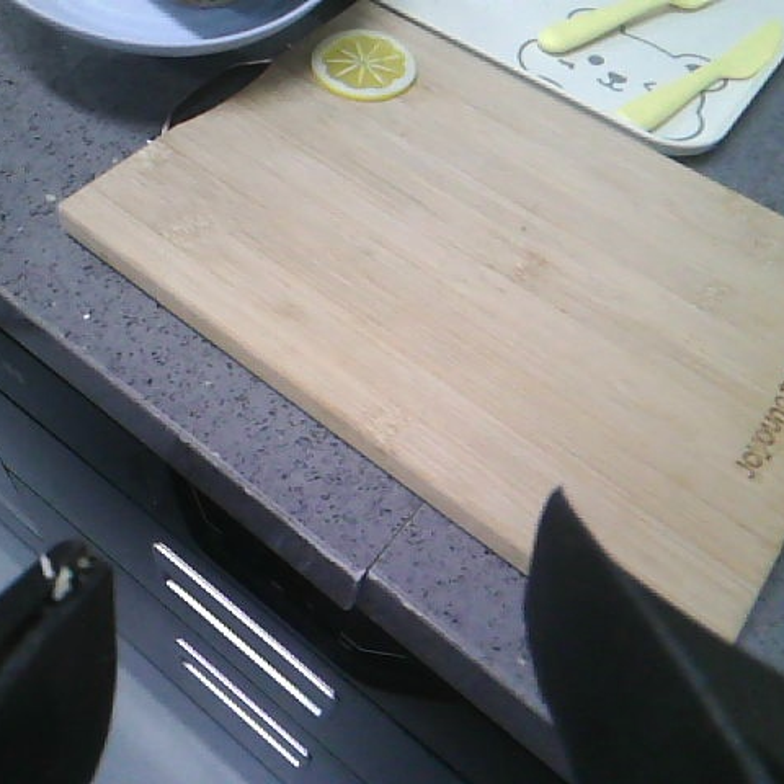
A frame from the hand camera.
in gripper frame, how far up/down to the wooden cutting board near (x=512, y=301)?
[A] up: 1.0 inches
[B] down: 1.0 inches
[B] down: 1.0 inches
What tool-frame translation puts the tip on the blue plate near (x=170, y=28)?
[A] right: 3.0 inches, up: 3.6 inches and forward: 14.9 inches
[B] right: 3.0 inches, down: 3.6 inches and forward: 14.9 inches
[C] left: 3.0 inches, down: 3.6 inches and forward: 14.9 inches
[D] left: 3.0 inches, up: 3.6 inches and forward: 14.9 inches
[D] left: 3.0 inches, up: 3.6 inches and forward: 14.9 inches
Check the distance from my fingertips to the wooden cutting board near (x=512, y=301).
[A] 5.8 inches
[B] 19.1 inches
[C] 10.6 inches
[C] 10.6 inches
